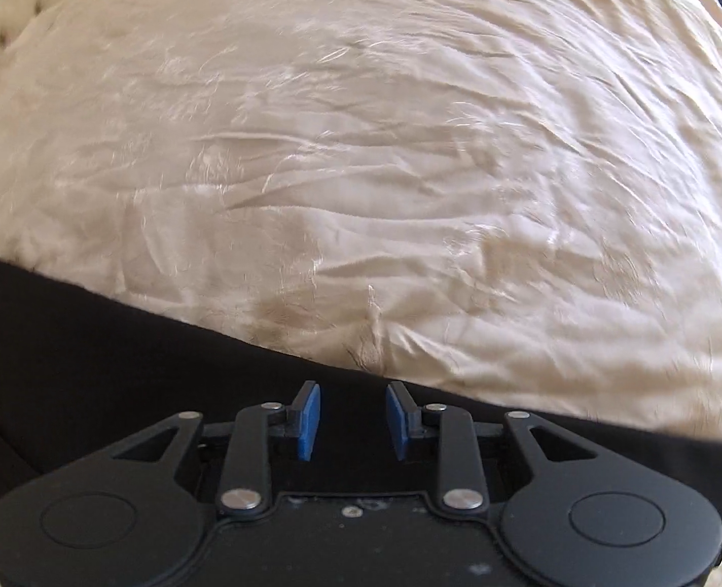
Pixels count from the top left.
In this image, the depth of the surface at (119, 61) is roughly 44 centimetres.
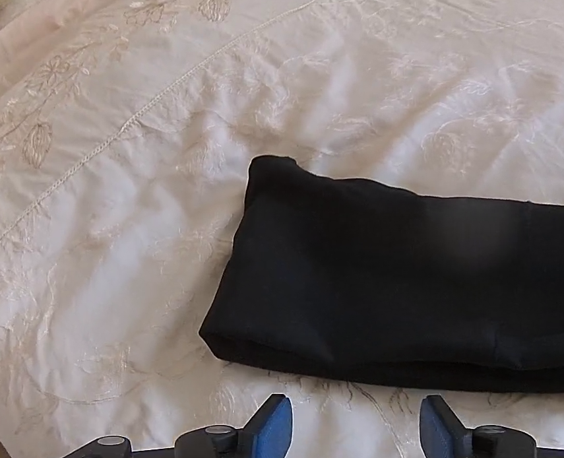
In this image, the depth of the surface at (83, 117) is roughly 50 centimetres.
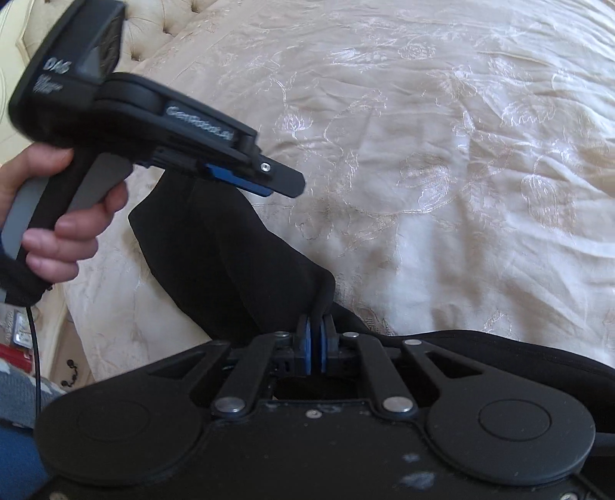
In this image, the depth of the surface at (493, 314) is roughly 16 centimetres.
